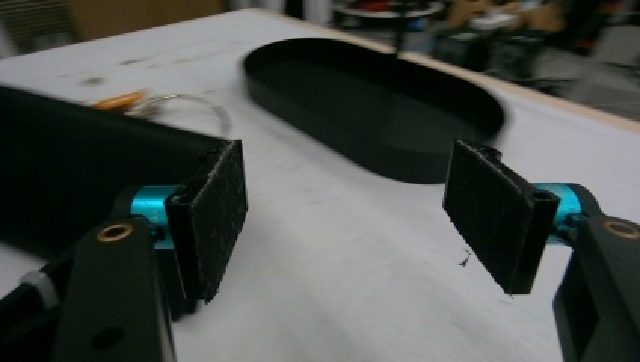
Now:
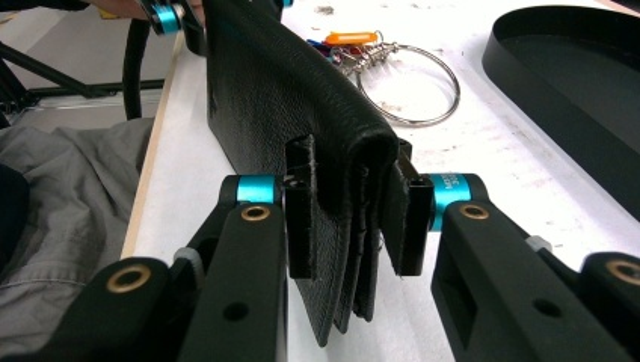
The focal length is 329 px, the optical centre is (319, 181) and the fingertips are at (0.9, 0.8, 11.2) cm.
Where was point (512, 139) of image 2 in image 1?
[273, 142]
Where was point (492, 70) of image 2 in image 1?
[256, 96]
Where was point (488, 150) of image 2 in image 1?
[257, 155]
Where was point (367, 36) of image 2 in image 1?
[134, 96]
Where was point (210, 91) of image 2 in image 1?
out of view
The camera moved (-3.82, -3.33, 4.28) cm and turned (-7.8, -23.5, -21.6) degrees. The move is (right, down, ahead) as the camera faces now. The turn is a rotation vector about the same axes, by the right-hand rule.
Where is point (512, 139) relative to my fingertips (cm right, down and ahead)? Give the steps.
In image 1: (273, 142)
Lens distortion: small
With the camera's turn undone = (273, 142) rotated by (7.8, 23.5, 21.6) degrees = (436, 105)
Disparity in x = 436 - 512 = -76 px
Pixels from centre = 436 - 319 = 117 px
Depth = (focal length * move right - pixels from centre * move ahead) / disparity = (329 * (-3.82) - 117 * 4.28) / (-76) = (-1256.78 - 500.76) / (-76) = -1757.54 / (-76) = 23.1 cm
Right of the camera: about 13.7 cm
Down from the camera: about -3.0 cm
Offset = (right, down, depth) - fingertips = (13.7, -3.0, 23.1) - (0.9, 0.8, 11.2) = (12.8, -3.8, 11.9) cm
Between the fingers? no
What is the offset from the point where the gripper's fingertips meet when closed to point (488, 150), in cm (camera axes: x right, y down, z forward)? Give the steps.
In image 1: (257, 155)
Lens distortion: small
With the camera's turn undone = (257, 155) rotated by (7.8, 23.5, 21.6) degrees = (414, 113)
Disparity in x = 414 - 488 = -74 px
Pixels from centre = 414 - 319 = 95 px
Depth = (focal length * move right - pixels from centre * move ahead) / disparity = (329 * (-3.82) - 95 * 4.28) / (-74) = (-1256.78 - 406.6) / (-74) = -1663.38 / (-74) = 22.5 cm
Right of the camera = (x - centre x) * depth / focal length = (488 - 319) * 22.5 / 329 = 11.6 cm
Down from the camera = (y - centre y) * depth / focal length = (150 - 181) * 22.5 / 329 = -2.1 cm
Offset = (right, down, depth) - fingertips = (11.6, -2.1, 22.5) - (0.9, 0.8, 11.2) = (10.7, -2.9, 11.3) cm
Between the fingers? no
